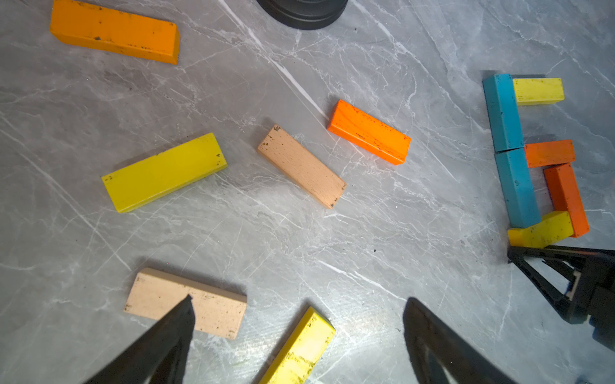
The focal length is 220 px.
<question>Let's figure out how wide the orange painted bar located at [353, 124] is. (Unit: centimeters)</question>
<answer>3.1</answer>
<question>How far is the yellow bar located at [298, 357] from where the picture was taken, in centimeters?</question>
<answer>18.9</answer>
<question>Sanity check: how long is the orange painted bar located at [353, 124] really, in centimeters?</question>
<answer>8.9</answer>
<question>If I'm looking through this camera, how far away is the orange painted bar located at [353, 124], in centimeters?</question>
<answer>21.9</answer>
